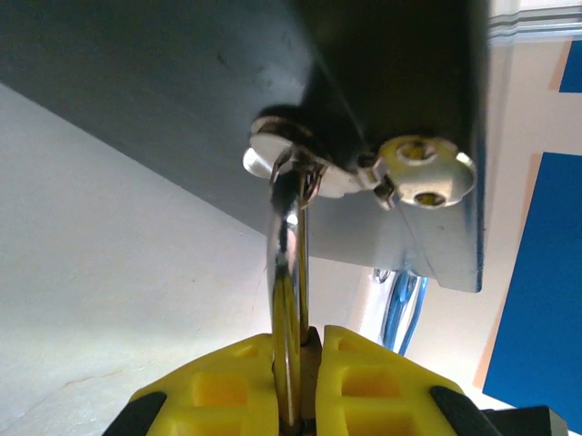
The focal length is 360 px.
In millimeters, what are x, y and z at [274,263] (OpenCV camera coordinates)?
(-3, 8, 63)

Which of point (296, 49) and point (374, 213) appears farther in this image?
point (374, 213)

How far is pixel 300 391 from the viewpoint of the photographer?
71mm

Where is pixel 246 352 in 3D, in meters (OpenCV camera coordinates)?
(-0.010, 0.031, 0.080)

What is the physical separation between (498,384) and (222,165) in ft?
2.142

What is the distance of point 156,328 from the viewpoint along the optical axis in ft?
0.459

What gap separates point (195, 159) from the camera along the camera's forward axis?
9.6 cm

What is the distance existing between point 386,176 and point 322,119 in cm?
1.9

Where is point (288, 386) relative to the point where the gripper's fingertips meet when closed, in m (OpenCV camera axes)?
(-0.002, -0.003, -0.027)

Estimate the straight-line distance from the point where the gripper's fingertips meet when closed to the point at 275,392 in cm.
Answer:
2.7

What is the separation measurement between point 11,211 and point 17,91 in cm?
3.0

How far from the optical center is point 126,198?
11.7cm

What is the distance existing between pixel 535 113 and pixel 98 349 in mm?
752

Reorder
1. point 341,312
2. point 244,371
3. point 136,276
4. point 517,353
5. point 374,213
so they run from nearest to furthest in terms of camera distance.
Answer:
point 244,371 < point 374,213 < point 136,276 < point 341,312 < point 517,353

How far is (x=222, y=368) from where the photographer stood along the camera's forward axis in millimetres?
72

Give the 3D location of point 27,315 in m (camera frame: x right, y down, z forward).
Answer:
(-0.074, 0.028, 0.100)

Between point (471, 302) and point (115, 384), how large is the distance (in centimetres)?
61.5

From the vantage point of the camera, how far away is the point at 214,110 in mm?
67

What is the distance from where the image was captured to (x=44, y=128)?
0.305 ft

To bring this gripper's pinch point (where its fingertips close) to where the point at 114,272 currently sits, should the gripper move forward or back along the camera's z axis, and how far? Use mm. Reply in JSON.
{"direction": "forward", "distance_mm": 26}

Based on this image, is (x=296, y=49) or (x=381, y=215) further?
(x=381, y=215)

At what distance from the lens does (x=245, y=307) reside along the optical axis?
0.616ft

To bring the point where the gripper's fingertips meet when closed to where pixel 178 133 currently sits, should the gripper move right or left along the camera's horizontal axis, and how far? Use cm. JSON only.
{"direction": "left", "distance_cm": 2.8}

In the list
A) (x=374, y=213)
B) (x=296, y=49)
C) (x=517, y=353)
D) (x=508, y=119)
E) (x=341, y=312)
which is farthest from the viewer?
(x=508, y=119)

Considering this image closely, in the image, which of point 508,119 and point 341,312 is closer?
point 341,312

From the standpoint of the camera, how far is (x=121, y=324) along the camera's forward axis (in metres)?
0.126
